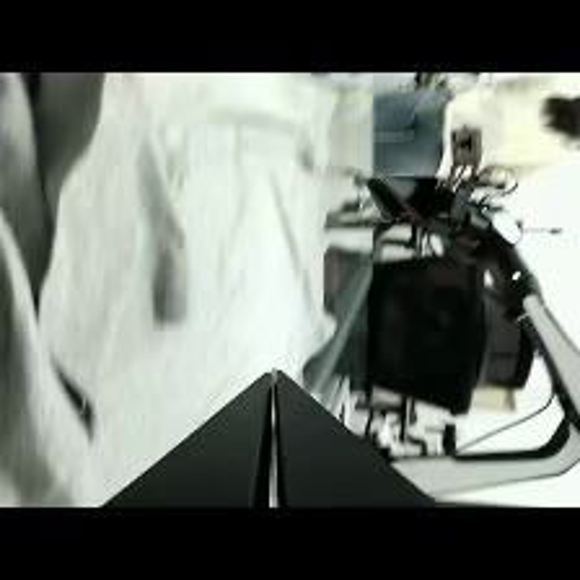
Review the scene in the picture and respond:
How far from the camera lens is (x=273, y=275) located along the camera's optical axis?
559 mm

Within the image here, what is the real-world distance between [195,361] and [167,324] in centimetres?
5.4

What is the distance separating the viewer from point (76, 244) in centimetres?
27.4

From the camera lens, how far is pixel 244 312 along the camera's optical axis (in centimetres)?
49.6

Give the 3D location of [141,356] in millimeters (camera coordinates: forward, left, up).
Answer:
(341, 71, -31)

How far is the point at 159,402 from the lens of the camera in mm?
369

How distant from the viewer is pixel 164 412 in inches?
14.79

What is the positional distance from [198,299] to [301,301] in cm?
27.3

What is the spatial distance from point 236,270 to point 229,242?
0.029 meters

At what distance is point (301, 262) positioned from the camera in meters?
0.650

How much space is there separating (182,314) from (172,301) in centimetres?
1.9

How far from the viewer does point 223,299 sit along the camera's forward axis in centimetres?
45.0

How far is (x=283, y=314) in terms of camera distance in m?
0.603

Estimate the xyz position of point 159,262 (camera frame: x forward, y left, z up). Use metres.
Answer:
(0.351, 0.063, 0.021)

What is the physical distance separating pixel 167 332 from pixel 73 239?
109 mm

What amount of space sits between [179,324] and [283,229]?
217 mm

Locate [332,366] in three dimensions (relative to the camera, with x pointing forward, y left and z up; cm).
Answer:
(89.5, -9.0, -9.5)

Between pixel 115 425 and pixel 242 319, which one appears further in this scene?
pixel 242 319

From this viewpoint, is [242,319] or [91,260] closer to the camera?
[91,260]

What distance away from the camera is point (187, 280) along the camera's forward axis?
1.278ft
